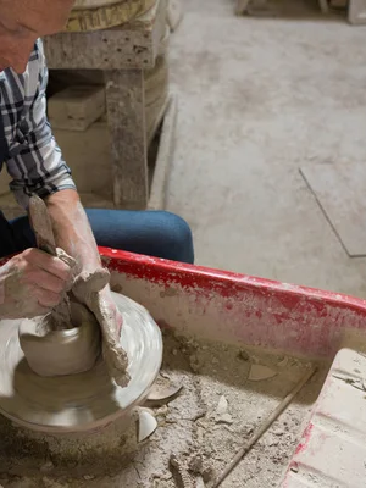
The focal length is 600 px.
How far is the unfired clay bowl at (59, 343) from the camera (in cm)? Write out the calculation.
Endpoints: (18, 338), (100, 338)
Physical size ≈ 18.2 cm
Apparent size = 100 − 18 = 82 px
Depth = focal length × physical size ÷ apparent size = 600 × 18.2 ÷ 82 = 133.2 cm
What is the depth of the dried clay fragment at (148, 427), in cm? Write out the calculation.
Endpoints: (142, 408), (142, 441)
Physical size ≈ 8.0 cm
Apparent size = 441 − 408 = 33 px
Depth = focal length × physical size ÷ apparent size = 600 × 8.0 ÷ 33 = 145.5 cm
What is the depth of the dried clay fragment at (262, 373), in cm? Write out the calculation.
Endpoints: (249, 371), (276, 374)
Physical size ≈ 7.1 cm
Apparent size = √((276 − 249)² + (374 − 371)²) = 27 px
Depth = focal length × physical size ÷ apparent size = 600 × 7.1 ÷ 27 = 157.8 cm
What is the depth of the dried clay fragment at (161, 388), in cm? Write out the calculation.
Endpoints: (171, 377), (152, 406)
Physical size ≈ 8.8 cm
Apparent size = √((171 − 152)² + (406 − 377)²) = 35 px
Depth = focal length × physical size ÷ apparent size = 600 × 8.8 ÷ 35 = 150.9 cm
